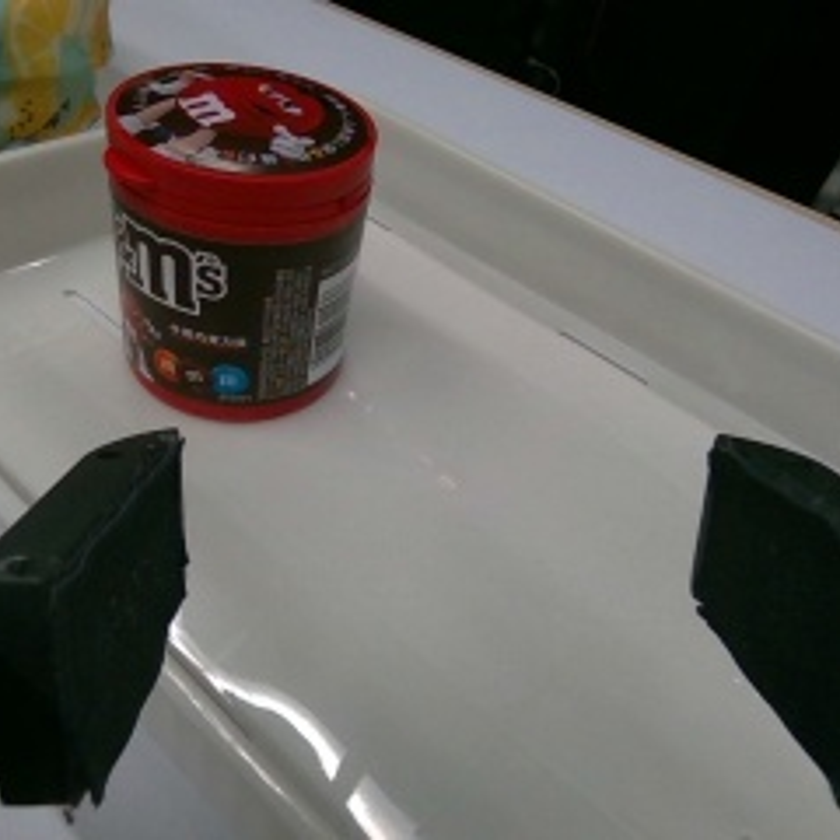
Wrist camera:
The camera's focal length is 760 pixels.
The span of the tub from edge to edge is 59 mm.
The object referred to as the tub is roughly 92 mm long.
